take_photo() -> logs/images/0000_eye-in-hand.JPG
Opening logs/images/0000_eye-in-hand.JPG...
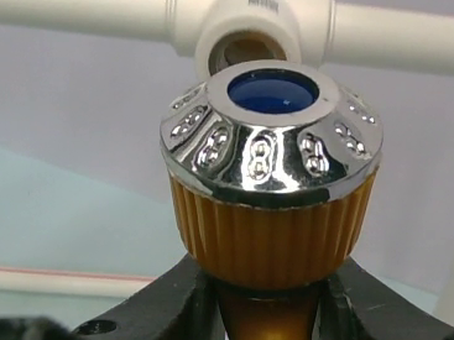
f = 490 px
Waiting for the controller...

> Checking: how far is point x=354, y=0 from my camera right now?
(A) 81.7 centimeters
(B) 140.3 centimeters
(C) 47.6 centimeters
C
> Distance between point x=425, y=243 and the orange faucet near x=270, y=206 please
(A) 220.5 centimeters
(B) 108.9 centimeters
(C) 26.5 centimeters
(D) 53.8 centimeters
D
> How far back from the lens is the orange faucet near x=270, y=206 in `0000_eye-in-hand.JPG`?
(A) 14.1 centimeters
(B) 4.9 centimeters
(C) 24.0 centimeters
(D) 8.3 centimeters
D
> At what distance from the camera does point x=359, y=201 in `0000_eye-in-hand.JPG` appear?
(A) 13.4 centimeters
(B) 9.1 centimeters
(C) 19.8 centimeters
B
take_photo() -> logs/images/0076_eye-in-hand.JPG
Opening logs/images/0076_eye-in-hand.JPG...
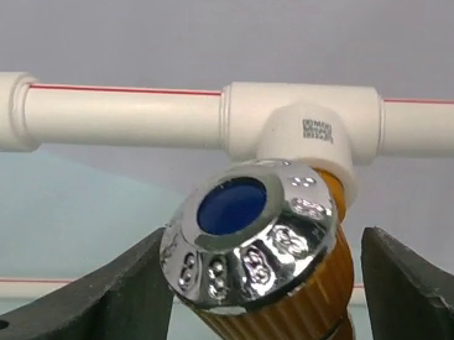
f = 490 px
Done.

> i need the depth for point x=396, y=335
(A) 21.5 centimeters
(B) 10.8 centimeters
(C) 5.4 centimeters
B
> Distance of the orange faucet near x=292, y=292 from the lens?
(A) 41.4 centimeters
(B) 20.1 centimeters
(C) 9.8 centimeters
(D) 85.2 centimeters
C
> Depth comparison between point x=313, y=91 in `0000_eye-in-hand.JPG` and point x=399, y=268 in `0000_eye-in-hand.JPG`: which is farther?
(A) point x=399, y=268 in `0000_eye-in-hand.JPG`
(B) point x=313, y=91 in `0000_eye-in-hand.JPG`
A
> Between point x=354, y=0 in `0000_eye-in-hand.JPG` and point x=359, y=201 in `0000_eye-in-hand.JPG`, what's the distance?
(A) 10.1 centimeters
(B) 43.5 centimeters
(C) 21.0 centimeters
B
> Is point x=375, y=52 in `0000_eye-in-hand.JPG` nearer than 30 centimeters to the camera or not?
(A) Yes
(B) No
A
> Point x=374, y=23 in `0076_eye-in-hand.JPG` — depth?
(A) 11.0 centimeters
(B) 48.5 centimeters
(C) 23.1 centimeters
B
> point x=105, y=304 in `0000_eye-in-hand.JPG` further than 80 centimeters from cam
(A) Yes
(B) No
B
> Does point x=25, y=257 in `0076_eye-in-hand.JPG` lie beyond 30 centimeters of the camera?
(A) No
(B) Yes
B
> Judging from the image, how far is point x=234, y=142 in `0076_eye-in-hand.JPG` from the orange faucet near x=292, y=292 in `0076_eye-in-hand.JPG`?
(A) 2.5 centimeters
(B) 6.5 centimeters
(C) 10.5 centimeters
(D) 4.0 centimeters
C
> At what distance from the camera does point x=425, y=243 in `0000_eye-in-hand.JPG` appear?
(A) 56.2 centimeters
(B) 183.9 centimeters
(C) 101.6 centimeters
A
